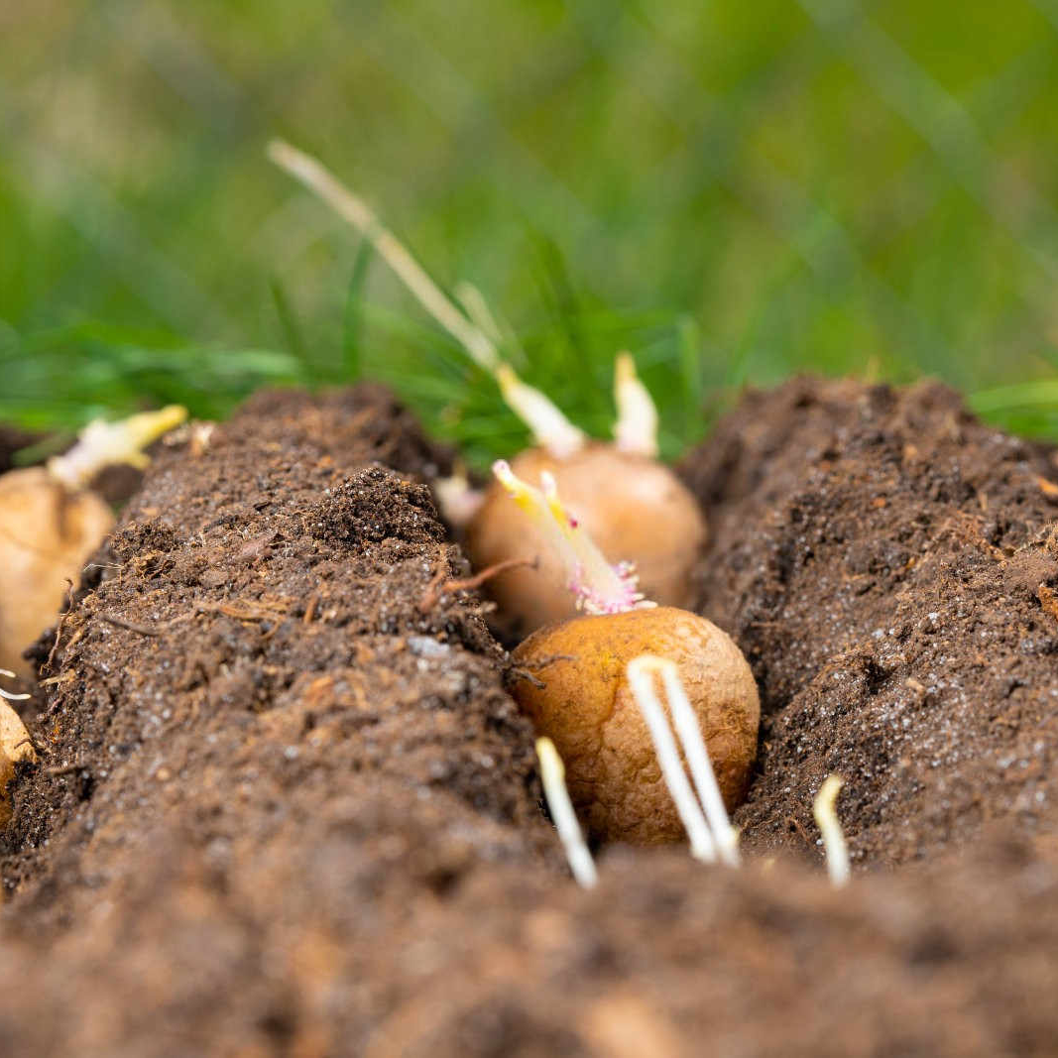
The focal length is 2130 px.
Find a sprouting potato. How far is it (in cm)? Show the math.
Position in the image: (564, 451)
Edge pixels: (279, 142), (663, 603)
Apparent span = √((663 − 279)² + (603 − 142)²) = 600 px
Actual span ≈ 14.1 cm
Depth = focal length × actual span ÷ apparent span = 2130 × 14.1 ÷ 600 = 50.1 cm
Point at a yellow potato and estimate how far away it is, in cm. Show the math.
Position in the image: (612, 521)
Edge pixels: (472, 558), (697, 508)
Apparent span = √((697 − 472)² + (558 − 508)²) = 230 px
Actual span ≈ 5.3 cm
Depth = focal length × actual span ÷ apparent span = 2130 × 5.3 ÷ 230 = 49.1 cm
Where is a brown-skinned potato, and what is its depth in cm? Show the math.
Position in the image: (618, 724)
Edge pixels: (526, 642), (745, 787)
Apparent span = √((745 − 526)² + (787 − 642)²) = 263 px
Actual span ≈ 5.1 cm
Depth = focal length × actual span ÷ apparent span = 2130 × 5.1 ÷ 263 = 41.3 cm
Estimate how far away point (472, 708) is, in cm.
37.3
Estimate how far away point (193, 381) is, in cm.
62.8
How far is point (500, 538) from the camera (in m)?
0.490
